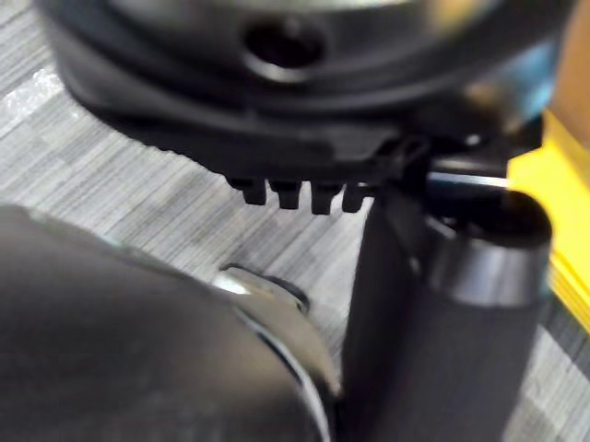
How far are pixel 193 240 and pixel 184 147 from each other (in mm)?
562

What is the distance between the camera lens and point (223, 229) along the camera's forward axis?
23.13 inches

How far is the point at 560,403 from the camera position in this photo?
71.6 cm

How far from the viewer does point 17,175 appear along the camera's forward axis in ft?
1.764

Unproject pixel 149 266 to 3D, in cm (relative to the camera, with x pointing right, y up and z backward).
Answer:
(-3.8, -0.7, -6.6)

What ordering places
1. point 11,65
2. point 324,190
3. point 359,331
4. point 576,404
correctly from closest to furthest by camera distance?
point 359,331, point 324,190, point 11,65, point 576,404

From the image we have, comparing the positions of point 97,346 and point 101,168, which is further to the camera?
point 101,168

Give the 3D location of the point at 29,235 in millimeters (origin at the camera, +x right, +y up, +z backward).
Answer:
(-62, 1, -60)

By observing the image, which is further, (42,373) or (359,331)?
(359,331)

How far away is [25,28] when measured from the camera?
0.539 metres

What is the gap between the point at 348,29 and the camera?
38mm

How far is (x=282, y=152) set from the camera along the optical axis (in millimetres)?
59

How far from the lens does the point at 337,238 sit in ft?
2.048

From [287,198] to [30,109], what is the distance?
0.734 m

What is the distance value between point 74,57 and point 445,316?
0.239 ft

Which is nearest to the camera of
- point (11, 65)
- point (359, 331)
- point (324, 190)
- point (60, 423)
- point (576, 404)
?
point (60, 423)

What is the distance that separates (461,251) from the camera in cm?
4.3

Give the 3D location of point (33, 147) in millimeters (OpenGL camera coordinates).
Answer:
(-547, 180, -542)

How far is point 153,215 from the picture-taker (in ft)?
1.875

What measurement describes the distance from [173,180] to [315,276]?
0.364 m

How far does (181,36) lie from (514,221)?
6.1cm

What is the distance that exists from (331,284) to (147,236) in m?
0.402

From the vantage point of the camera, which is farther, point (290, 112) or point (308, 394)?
point (308, 394)
